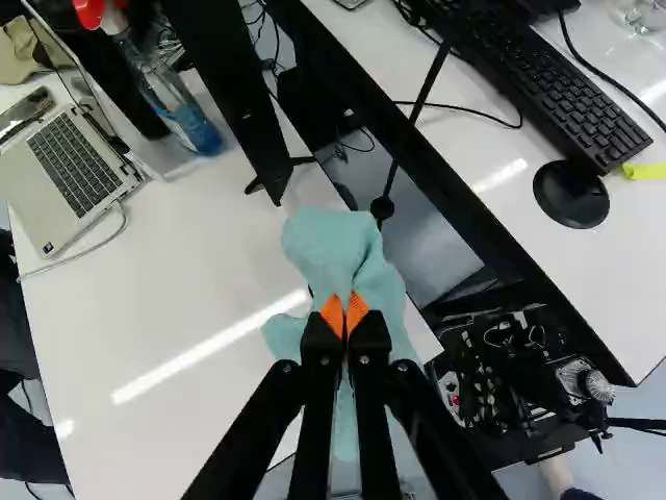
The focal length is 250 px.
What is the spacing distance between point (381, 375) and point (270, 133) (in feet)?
1.054

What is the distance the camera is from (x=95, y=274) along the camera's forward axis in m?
0.436

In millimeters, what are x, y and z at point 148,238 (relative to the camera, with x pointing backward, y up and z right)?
(-457, 41, -361)

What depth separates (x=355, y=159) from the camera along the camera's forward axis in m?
1.414

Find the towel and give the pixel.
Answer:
(331,245)

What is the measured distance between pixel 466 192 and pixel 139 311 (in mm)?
538

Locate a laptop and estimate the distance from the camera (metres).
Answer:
(75, 167), 0.486 metres

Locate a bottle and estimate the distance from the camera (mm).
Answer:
(185,115), 420 mm

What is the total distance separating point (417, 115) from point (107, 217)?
22.49 inches

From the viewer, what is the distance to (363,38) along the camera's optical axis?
1.183 ft

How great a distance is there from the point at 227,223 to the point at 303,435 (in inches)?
17.44

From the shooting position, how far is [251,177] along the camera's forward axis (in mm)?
490

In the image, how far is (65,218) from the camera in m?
0.456

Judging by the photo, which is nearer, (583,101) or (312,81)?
(583,101)

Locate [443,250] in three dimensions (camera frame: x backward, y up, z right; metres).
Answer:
(-1.265, 0.047, 0.514)

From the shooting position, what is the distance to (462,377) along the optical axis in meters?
0.961

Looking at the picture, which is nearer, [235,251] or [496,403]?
[235,251]

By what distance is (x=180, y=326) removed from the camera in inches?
16.29

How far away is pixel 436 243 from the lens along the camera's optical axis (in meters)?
1.277

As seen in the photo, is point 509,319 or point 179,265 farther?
point 509,319
